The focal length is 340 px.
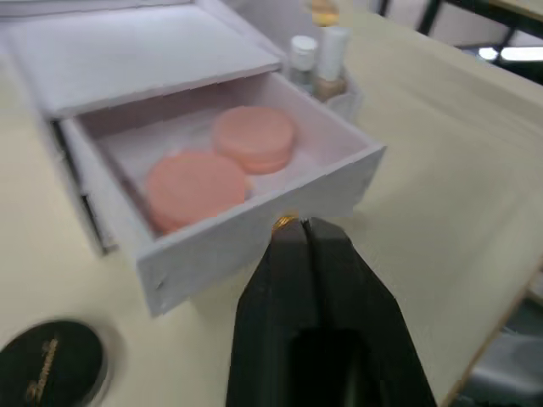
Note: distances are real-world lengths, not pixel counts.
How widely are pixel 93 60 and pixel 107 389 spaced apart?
0.20m

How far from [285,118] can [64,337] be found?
0.627ft

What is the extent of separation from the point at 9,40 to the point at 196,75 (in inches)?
4.72

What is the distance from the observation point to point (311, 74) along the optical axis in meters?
0.30

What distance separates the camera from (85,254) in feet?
0.79

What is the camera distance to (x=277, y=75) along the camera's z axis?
243 millimetres

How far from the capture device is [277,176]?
22.0cm

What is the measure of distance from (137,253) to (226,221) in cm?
3.9

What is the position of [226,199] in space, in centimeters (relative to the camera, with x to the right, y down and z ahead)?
(-2.4, -0.1, 17.2)

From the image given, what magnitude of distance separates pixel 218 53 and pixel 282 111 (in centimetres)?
6.2

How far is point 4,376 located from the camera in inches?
6.39

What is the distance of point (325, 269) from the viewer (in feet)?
0.22

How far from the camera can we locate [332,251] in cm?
7.4

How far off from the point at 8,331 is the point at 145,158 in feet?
0.44

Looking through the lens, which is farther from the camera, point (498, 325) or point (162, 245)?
point (498, 325)

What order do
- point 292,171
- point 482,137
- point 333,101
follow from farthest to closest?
1. point 482,137
2. point 333,101
3. point 292,171

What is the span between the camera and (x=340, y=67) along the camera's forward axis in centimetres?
32.4

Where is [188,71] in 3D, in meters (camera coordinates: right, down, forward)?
(-0.053, -0.083, 0.212)

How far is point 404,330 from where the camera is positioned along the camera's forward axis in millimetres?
61

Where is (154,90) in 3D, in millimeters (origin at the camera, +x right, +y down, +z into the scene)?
(-69, -66, 195)

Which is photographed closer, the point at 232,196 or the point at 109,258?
the point at 232,196

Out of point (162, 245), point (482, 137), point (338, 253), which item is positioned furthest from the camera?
point (482, 137)

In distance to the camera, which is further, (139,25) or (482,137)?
(482,137)
